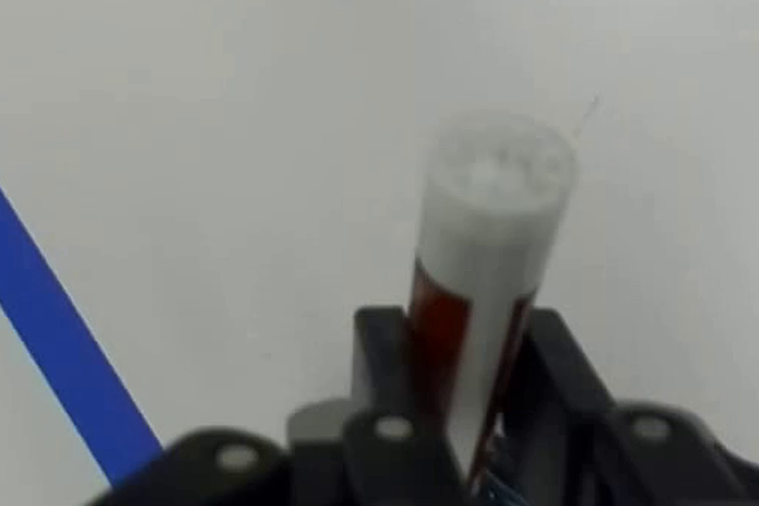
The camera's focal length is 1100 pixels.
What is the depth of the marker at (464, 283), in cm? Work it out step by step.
Physical span ≈ 1.6 cm
Edges: (413, 266), (531, 306)
Span in pixels = sqrt((531 - 413)^2 + (306 - 266)^2) = 125 px
Depth = focal length * physical span / span in pixels = 1100 * 1.6 / 125 = 14.1 cm
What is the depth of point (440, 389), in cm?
15.6
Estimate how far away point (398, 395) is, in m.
0.138
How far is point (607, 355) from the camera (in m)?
0.355
